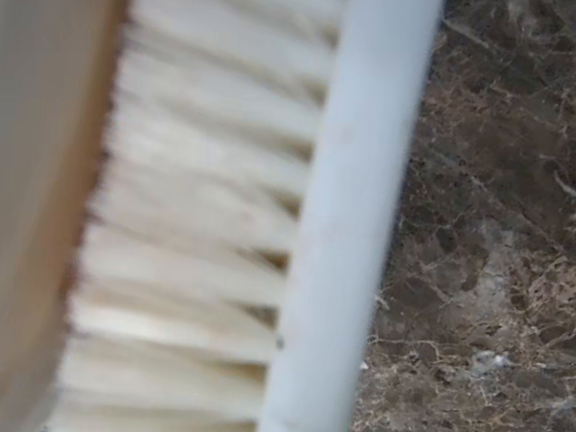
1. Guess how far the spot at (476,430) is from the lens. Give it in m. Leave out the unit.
0.204
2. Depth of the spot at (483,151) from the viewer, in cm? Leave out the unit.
21.5
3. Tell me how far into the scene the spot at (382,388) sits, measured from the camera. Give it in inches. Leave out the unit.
8.0
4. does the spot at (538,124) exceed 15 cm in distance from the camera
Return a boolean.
true
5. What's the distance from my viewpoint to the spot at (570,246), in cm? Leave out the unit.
21.3
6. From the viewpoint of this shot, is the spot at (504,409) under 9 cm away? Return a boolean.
false
